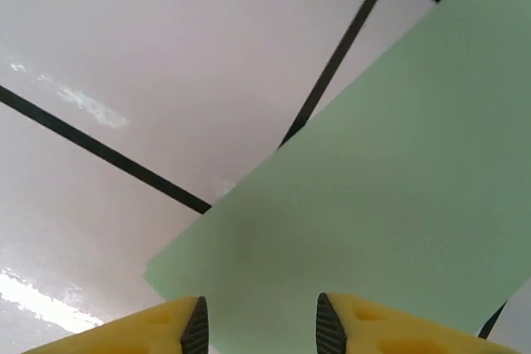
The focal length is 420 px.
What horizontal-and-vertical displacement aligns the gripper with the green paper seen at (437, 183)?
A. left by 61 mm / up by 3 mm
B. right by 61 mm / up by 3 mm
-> B
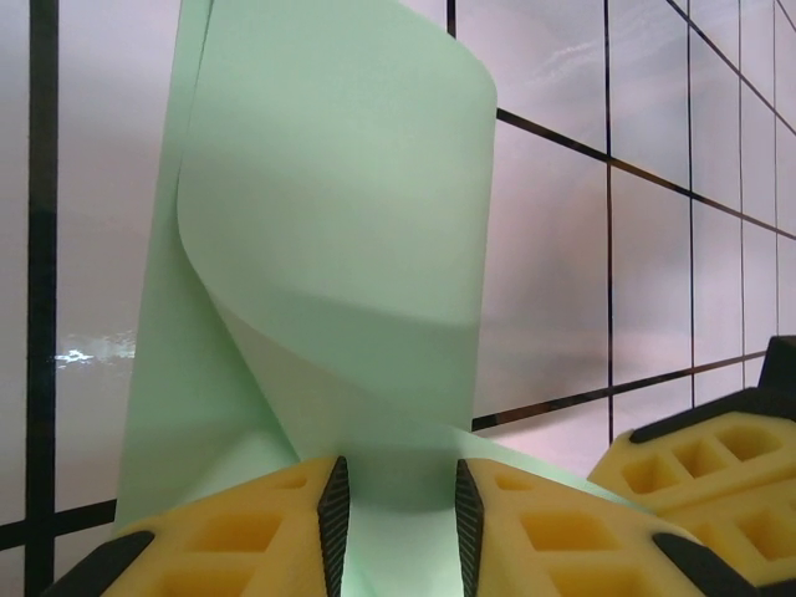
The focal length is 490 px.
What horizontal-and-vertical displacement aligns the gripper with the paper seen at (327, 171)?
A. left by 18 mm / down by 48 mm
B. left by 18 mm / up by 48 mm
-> B
